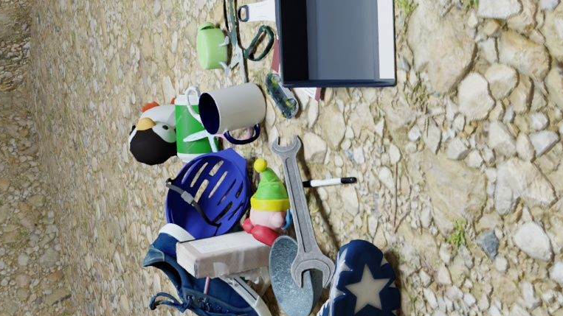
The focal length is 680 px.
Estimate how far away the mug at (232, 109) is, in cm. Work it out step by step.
Edge pixels: (198, 112), (266, 112)
Physical size across the line of sight: about 12.3 cm
Apparent size = 266 - 198 = 68 px
Depth = focal length * physical size / apparent size = 680 * 12.3 / 68 = 123.0 cm
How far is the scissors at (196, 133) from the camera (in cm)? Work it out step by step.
Edge pixels: (193, 85), (193, 159)
Physical size across the line of sight: about 14.4 cm
Apparent size = 159 - 85 = 74 px
Depth = focal length * physical size / apparent size = 680 * 14.4 / 74 = 132.3 cm
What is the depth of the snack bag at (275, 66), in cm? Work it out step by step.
Edge pixels: (273, 51), (322, 100)
Physical size across the line of sight: about 11.3 cm
Apparent size = sqrt((322 - 273)^2 + (100 - 51)^2) = 69 px
Depth = focal length * physical size / apparent size = 680 * 11.3 / 69 = 111.4 cm
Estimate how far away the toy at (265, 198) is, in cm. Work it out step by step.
Edge pixels: (266, 160), (252, 235)
Physical size across the line of sight: about 13.1 cm
Apparent size = sqrt((266 - 252)^2 + (235 - 160)^2) = 76 px
Depth = focal length * physical size / apparent size = 680 * 13.1 / 76 = 117.2 cm
